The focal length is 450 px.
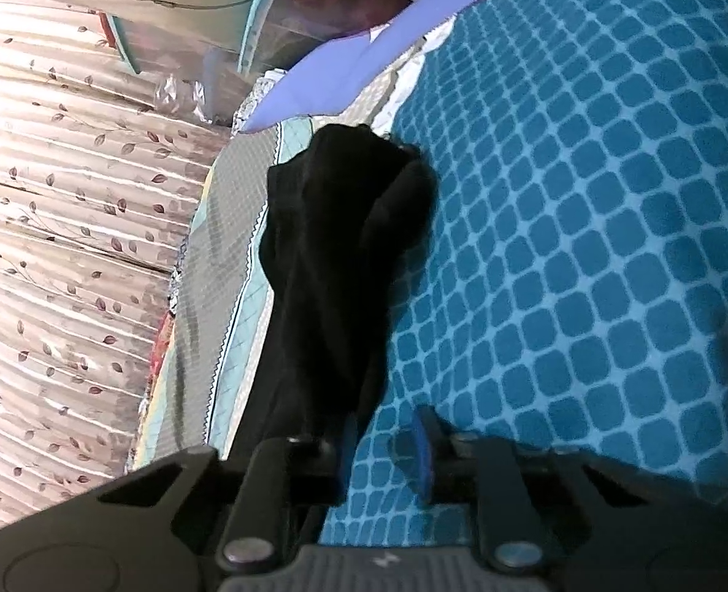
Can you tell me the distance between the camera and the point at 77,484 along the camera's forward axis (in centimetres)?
134.2

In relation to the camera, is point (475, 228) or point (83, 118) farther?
point (83, 118)

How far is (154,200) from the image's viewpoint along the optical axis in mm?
1327

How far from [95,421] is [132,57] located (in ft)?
3.776

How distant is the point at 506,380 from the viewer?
0.425 feet

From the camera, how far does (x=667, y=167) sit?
10.0 centimetres

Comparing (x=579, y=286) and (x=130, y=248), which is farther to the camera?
(x=130, y=248)

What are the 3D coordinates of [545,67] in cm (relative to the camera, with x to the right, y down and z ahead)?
(7.0, -9.1, 15.5)

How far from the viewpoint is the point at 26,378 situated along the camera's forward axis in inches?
48.54

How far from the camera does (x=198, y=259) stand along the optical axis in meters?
0.765

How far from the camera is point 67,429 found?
1.304m

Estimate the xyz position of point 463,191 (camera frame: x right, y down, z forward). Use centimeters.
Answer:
(3.9, -4.2, 17.7)

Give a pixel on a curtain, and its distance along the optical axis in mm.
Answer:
(26, 222), 1174 mm

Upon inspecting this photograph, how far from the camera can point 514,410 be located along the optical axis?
124 mm

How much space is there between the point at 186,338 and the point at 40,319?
89.8 cm

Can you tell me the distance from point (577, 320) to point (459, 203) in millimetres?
77

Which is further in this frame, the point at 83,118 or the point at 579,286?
the point at 83,118

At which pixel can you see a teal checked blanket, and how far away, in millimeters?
(608, 222), 113 millimeters

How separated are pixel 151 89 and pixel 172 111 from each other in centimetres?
10.9

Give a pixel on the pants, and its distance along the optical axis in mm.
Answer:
(332,259), 178 mm
